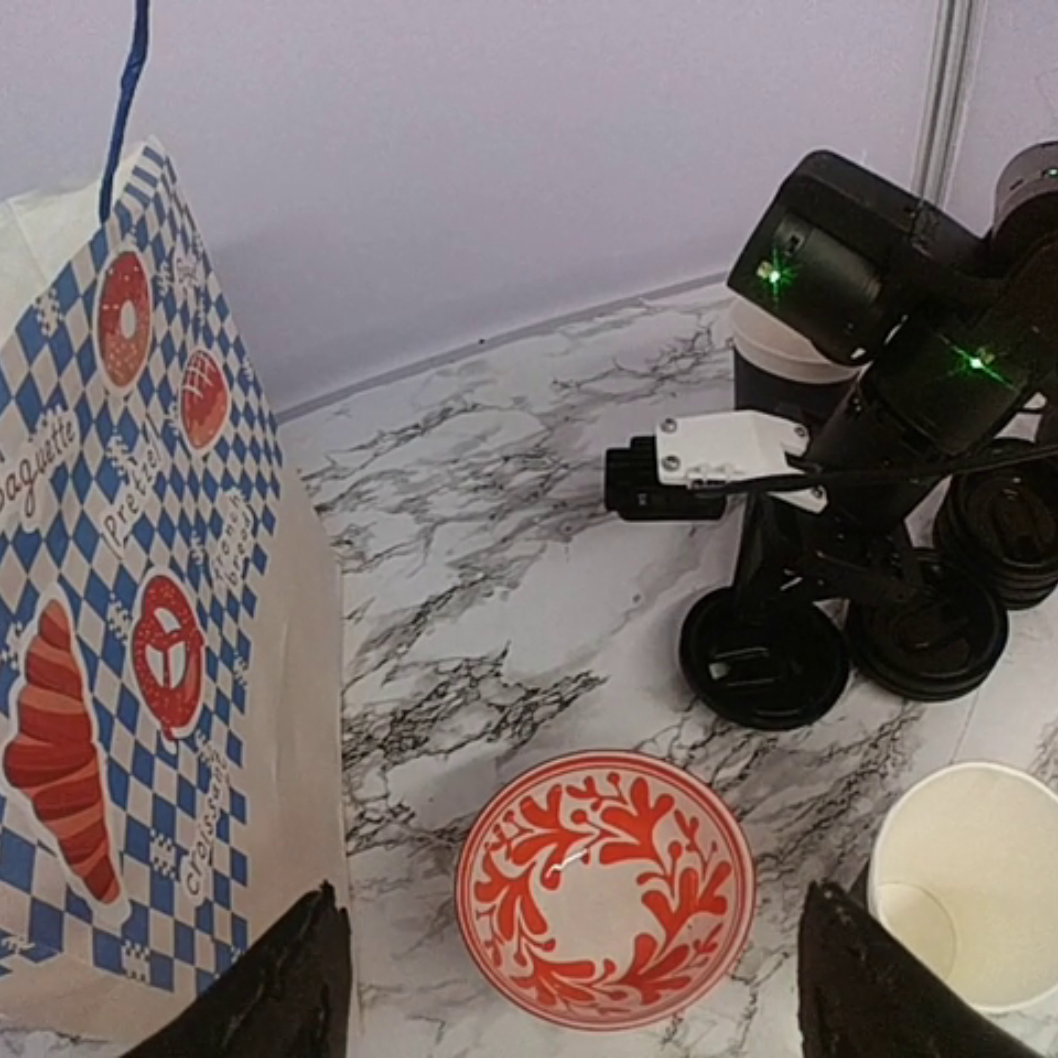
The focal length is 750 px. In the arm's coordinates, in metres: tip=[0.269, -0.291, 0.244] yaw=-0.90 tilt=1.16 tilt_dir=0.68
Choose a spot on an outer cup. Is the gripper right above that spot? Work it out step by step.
Outer cup: at (984, 871)
Going straight down, the gripper lands at: (591, 1030)
Error right in the picture ≈ 0.168 m
Error up in the picture ≈ 0.047 m
Picture right, in the arm's axes = (cos(yaw), sin(yaw)) = (cos(-0.90), sin(-0.90)) = (0.622, -0.783)
Picture up, in the arm's axes = (-sin(yaw), cos(yaw)) = (0.783, 0.622)
Move = error right × picture right + error up × picture up = 0.168 × (0.622, -0.783) + 0.047 × (0.783, 0.622) = (0.141, -0.102) m
New position = tip + move = (0.269, -0.291) + (0.141, -0.102) = (0.410, -0.393) m
Distance to move = √(0.141² + (-0.102)²) = 0.174 m
Lined up (within 0.02 m)? 0.174 ≥ 0.02, so no
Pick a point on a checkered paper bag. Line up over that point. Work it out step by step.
Checkered paper bag: at (93, 594)
Going straight down, the gripper lands at: (591, 1030)
Error right in the picture ≈ -0.132 m
Error up in the picture ≈ 0.087 m
Picture right, in the arm's axes = (cos(yaw), sin(yaw)) = (cos(-0.90), sin(-0.90)) = (0.622, -0.783)
Picture up, in the arm's axes = (-sin(yaw), cos(yaw)) = (0.783, 0.622)
Move = error right × picture right + error up × picture up = -0.132 × (0.622, -0.783) + 0.087 × (0.783, 0.622) = (-0.014, 0.157) m
New position = tip + move = (0.269, -0.291) + (-0.014, 0.157) = (0.255, -0.134) m
Distance to move = √((-0.014)² + 0.157²) = 0.158 m
Lined up before moving (within 0.02 m)? 0.158 ≥ 0.02, so no
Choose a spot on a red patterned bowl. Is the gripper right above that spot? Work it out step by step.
Red patterned bowl: at (607, 891)
Going straight down, the gripper lands at: (591, 1030)
Error right in the picture ≈ 0.007 m
Error up in the picture ≈ 0.066 m
Picture right, in the arm's axes = (cos(yaw), sin(yaw)) = (cos(-0.90), sin(-0.90)) = (0.622, -0.783)
Picture up, in the arm's axes = (-sin(yaw), cos(yaw)) = (0.783, 0.622)
Move = error right × picture right + error up × picture up = 0.007 × (0.622, -0.783) + 0.066 × (0.783, 0.622) = (0.056, 0.036) m
New position = tip + move = (0.269, -0.291) + (0.056, 0.036) = (0.325, -0.255) m
Distance to move = √(0.056² + 0.036²) = 0.067 m
Lined up (within 0.02 m)? 0.067 ≥ 0.02, so no
